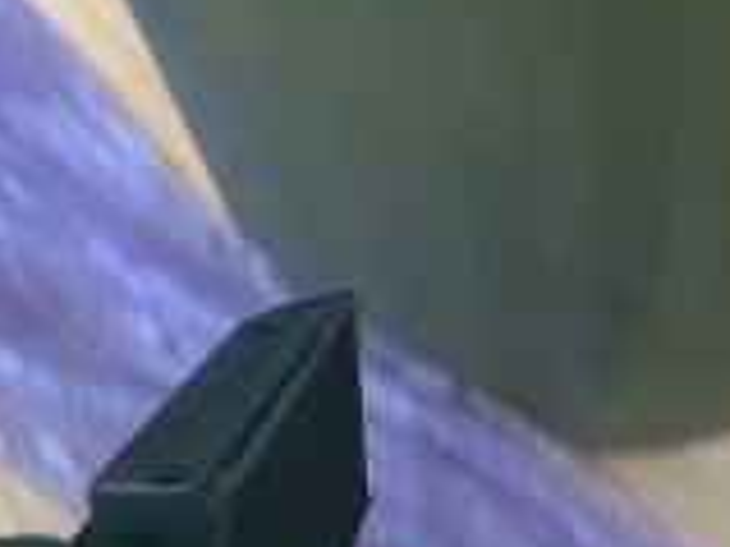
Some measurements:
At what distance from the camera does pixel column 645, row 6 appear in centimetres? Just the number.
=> 11.6
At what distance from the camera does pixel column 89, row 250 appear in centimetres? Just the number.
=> 25.1
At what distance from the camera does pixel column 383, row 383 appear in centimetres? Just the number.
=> 20.5
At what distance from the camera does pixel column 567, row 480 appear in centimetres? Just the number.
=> 18.8
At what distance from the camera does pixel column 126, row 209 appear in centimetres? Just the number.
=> 26.0
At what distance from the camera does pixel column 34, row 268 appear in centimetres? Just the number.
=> 24.9
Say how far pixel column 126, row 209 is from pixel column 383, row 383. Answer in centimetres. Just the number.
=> 9.0
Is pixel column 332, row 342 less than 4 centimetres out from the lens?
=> No.
